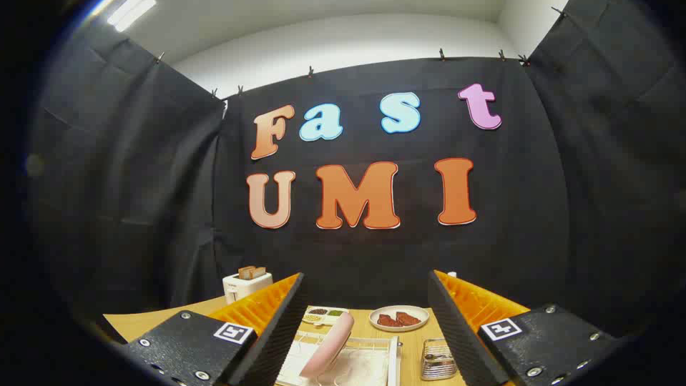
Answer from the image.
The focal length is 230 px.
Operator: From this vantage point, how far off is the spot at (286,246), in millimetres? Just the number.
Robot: 976
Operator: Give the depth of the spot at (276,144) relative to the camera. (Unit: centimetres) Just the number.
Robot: 113.4
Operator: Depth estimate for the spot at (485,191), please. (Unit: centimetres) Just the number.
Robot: 80.0
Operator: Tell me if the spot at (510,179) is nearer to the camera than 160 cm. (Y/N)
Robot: Y
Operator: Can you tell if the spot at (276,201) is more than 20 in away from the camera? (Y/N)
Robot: Y
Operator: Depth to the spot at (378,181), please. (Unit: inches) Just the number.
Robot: 36.5
